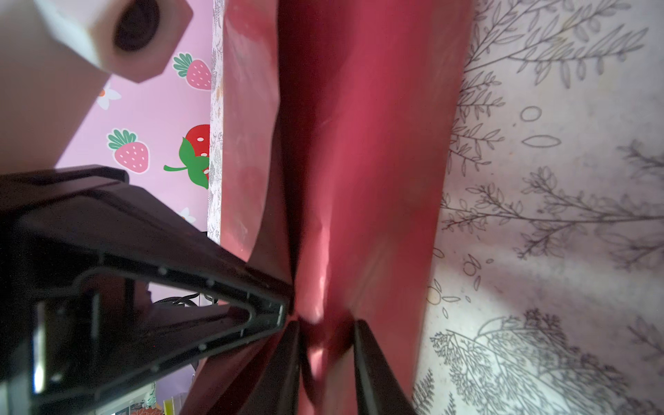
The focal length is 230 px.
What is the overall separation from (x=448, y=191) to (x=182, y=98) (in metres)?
0.675

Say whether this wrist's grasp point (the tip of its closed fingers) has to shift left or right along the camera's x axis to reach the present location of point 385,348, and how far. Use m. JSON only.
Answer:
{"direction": "right", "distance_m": 0.029}

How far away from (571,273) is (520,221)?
0.89 inches

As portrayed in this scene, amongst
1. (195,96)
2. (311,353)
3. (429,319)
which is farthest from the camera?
(195,96)

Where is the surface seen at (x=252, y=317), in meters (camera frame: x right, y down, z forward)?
(-0.029, 0.042, 0.090)

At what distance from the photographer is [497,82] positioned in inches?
4.02

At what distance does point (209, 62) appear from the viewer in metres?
0.597

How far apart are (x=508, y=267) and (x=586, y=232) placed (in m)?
0.028

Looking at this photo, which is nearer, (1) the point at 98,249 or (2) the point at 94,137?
(1) the point at 98,249

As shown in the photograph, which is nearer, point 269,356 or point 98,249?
point 98,249

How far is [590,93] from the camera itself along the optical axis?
8.1 cm

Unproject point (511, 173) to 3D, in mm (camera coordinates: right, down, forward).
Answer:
(78, -11, 99)

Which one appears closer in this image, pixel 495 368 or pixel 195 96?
pixel 495 368

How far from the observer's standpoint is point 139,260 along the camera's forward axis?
69mm

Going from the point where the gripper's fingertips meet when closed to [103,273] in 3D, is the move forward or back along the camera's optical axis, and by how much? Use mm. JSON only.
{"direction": "back", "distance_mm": 21}

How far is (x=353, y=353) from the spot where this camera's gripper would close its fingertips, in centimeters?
1.5

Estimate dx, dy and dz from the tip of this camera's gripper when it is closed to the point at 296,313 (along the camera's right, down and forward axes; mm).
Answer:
(-12, -8, 1)

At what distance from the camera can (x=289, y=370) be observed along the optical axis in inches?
2.71

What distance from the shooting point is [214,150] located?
540 millimetres

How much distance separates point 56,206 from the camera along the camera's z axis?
0.063 meters

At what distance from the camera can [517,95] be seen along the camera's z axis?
0.097 m

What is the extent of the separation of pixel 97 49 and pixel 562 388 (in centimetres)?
18.3

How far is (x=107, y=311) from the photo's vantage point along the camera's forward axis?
0.077 m

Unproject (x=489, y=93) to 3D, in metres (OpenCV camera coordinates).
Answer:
(0.073, -0.046, 0.105)

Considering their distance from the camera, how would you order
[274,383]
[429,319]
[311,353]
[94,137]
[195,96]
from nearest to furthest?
[274,383]
[311,353]
[429,319]
[94,137]
[195,96]

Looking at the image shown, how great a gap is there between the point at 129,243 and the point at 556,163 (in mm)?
148
